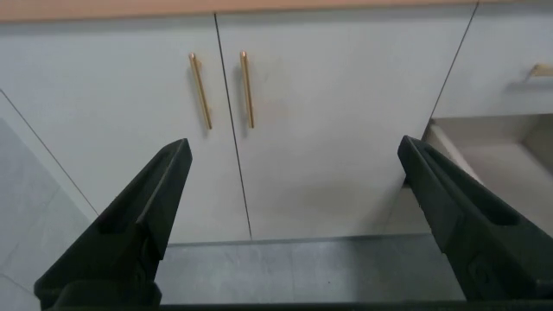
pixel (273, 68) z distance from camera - 48.3 centimeters
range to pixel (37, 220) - 59.8 centimeters
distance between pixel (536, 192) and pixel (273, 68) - 66.0 centimeters
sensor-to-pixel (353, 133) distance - 59.6 centimeters
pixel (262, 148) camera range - 61.1 centimeters
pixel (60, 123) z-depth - 52.9 centimeters
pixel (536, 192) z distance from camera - 64.3 centimeters
